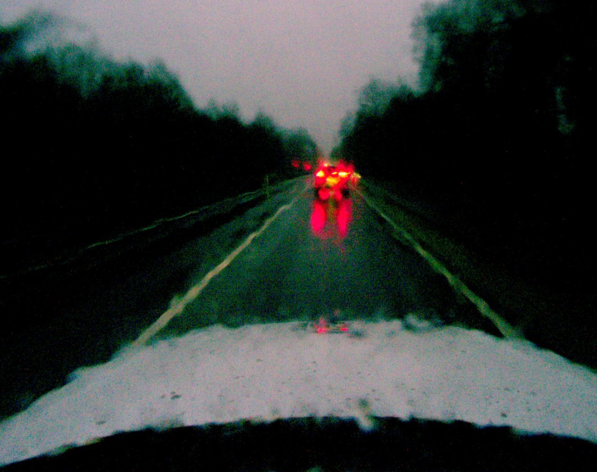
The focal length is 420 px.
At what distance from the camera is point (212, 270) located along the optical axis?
6427 mm

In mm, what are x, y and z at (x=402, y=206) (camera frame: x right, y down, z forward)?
(4027, -1101, 15928)

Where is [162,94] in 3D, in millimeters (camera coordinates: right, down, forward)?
(-13282, -13530, 39865)

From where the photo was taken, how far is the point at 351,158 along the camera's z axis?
19.6 metres

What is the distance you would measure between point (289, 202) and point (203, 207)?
3378mm

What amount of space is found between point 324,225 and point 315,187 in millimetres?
1871

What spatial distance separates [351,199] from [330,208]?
1.12 m

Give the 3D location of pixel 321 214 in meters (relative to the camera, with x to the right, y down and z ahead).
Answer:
(1.10, -0.99, 20.03)

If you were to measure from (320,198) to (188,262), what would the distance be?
13.6m

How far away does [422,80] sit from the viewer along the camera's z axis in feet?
105

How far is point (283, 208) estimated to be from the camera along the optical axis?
15.1 metres

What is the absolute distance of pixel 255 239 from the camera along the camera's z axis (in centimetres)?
927

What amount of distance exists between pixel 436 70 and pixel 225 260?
17666 millimetres

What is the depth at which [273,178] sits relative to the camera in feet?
127

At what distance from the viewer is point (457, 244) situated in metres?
8.04

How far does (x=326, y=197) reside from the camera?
65.3 ft

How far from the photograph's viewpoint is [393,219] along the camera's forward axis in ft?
37.6

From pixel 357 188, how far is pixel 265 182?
19.7 metres
